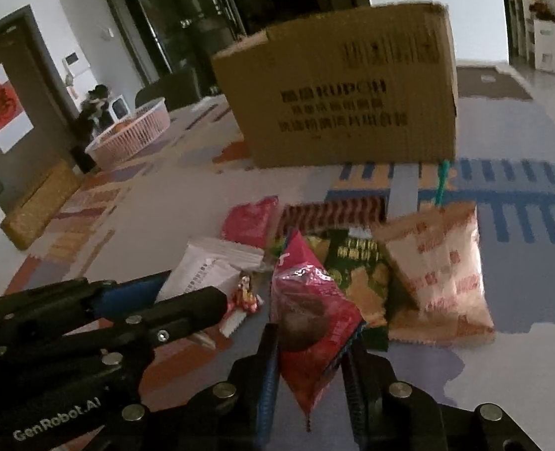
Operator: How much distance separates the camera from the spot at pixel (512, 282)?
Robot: About 15.8 cm.
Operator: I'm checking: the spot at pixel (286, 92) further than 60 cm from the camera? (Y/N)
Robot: N.
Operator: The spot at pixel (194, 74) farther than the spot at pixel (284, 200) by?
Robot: About 59.1 cm.
